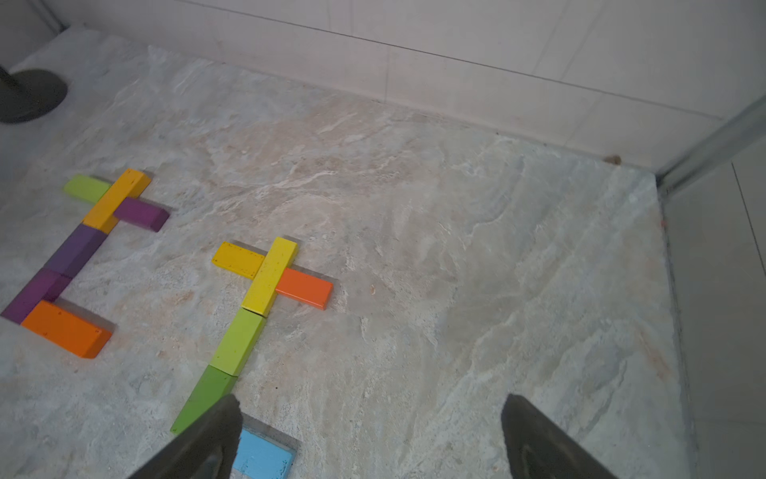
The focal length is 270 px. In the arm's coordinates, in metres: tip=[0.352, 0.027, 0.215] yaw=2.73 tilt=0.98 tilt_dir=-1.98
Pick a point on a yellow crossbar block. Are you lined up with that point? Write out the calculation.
Yellow crossbar block: at (261, 293)
Spot straight below the gripper: (370, 413)
Gap right in the image ≈ -0.129 m
Gap up in the image ≈ 0.112 m
Image right, in the arm's axes = (cos(yaw), sin(yaw)) = (cos(2.73), sin(2.73)) = (-0.916, 0.400)
Image up, in the arm's axes = (-sin(yaw), cos(yaw)) = (-0.400, -0.916)
Move = gap right × image right + gap up × image up = -0.129 × (-0.916, 0.400) + 0.112 × (-0.400, -0.916) = (0.073, -0.154) m
Target = tip + move = (0.352, 0.027) + (0.073, -0.154) = (0.425, -0.127) m
Distance to move = √(0.073² + (-0.154)²) = 0.170 m
Lined up (within 0.02 m)? 0.170 ≥ 0.02, so no
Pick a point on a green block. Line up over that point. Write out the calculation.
Green block: at (245, 328)
Spot straight below the gripper: (370, 413)
Gap right in the image ≈ -0.139 m
Gap up in the image ≈ 0.075 m
Image right, in the arm's axes = (cos(yaw), sin(yaw)) = (cos(2.73), sin(2.73)) = (-0.916, 0.400)
Image up, in the arm's axes = (-sin(yaw), cos(yaw)) = (-0.400, -0.916)
Move = gap right × image right + gap up × image up = -0.139 × (-0.916, 0.400) + 0.075 × (-0.400, -0.916) = (0.097, -0.124) m
Target = tip + move = (0.352, 0.027) + (0.097, -0.124) = (0.449, -0.097) m
Distance to move = √(0.097² + (-0.124)²) = 0.157 m
Lined up before moving (within 0.02 m)? 0.157 ≥ 0.02, so no
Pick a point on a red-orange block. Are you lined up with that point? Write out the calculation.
Red-orange block: at (57, 320)
Spot straight below the gripper: (370, 413)
Gap right in the image ≈ -0.353 m
Gap up in the image ≈ 0.081 m
Image right, in the arm's axes = (cos(yaw), sin(yaw)) = (cos(2.73), sin(2.73)) = (-0.916, 0.400)
Image up, in the arm's axes = (-sin(yaw), cos(yaw)) = (-0.400, -0.916)
Move = gap right × image right + gap up × image up = -0.353 × (-0.916, 0.400) + 0.081 × (-0.400, -0.916) = (0.291, -0.215) m
Target = tip + move = (0.352, 0.027) + (0.291, -0.215) = (0.643, -0.188) m
Distance to move = √(0.291² + (-0.215)²) = 0.362 m
Lined up (within 0.02 m)? 0.362 ≥ 0.02, so no
